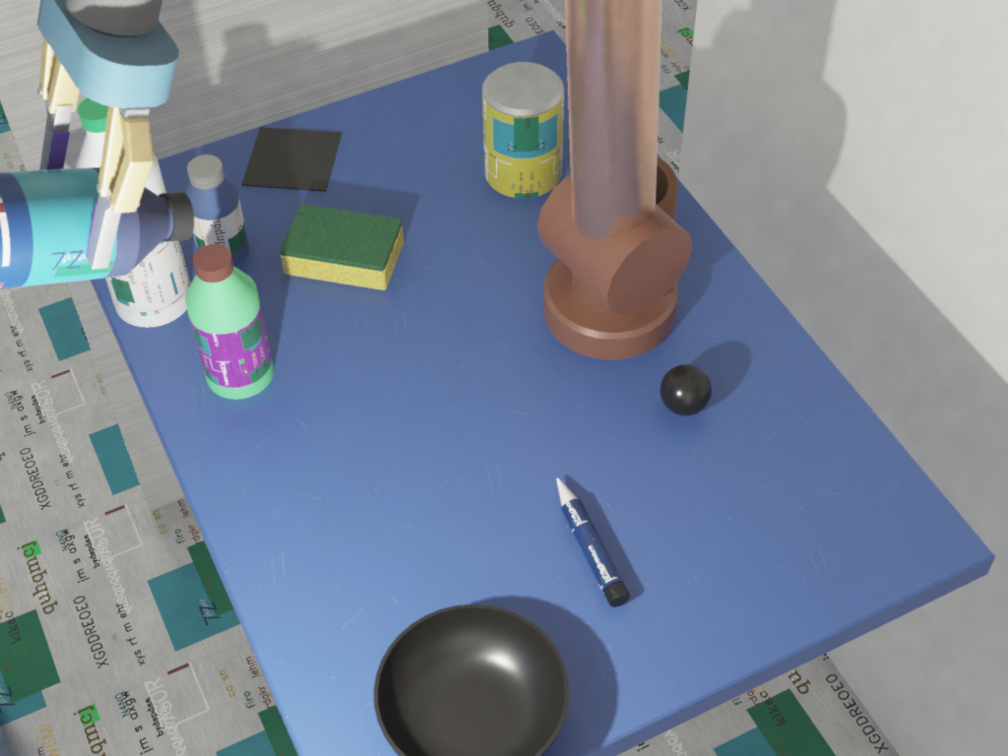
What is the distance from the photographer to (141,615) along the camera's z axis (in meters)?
1.999

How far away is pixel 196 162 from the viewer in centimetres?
126.2

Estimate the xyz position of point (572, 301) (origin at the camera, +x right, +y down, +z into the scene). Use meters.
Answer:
(0.059, -0.066, 1.249)

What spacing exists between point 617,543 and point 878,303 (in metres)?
0.521

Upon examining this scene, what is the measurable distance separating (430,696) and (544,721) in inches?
3.41

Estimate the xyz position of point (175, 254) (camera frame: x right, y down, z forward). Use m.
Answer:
(-0.282, -0.106, 1.248)

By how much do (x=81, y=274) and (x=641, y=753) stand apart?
4.020 ft

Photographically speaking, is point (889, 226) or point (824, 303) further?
point (824, 303)

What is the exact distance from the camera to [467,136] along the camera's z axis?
1.435 metres

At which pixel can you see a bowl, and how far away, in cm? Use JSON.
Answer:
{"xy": [472, 685], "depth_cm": 105.6}

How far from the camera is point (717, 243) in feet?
4.390

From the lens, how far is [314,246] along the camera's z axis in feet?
4.262

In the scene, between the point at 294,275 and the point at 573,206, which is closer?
the point at 573,206

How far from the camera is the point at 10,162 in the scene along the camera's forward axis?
2577mm

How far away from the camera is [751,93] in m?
1.589

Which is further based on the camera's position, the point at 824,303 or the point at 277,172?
the point at 824,303

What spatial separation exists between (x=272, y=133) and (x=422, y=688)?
629 mm

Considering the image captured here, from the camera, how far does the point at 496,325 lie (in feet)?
4.197

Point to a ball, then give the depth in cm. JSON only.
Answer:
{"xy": [685, 390], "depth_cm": 118.2}
